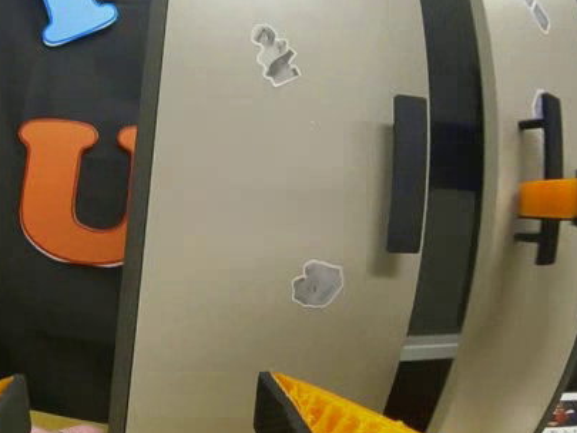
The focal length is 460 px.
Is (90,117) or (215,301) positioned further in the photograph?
(90,117)

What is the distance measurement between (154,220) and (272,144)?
0.118 m

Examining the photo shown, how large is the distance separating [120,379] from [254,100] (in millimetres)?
294

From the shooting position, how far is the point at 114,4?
775 mm

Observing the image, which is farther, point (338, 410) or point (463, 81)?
point (463, 81)

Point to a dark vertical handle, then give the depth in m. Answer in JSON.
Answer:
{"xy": [408, 174], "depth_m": 0.350}

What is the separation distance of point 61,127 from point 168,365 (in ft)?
2.000

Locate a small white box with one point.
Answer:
(573, 428)

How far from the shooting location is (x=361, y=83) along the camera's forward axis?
377mm

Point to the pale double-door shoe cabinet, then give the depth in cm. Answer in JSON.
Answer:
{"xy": [277, 164], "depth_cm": 36.6}

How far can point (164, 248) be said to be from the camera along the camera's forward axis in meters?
0.354

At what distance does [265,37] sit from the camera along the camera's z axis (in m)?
0.358

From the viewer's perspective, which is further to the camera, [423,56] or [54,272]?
[54,272]

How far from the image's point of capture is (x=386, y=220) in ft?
1.268

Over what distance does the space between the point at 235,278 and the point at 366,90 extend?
0.211m

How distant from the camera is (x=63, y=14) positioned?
0.745m

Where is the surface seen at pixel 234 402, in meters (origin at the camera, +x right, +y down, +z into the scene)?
(-0.038, 0.188, 0.374)

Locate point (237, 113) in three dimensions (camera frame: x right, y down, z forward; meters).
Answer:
(-0.039, -0.094, 0.357)

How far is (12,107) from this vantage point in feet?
2.403

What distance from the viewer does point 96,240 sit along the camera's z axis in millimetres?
792
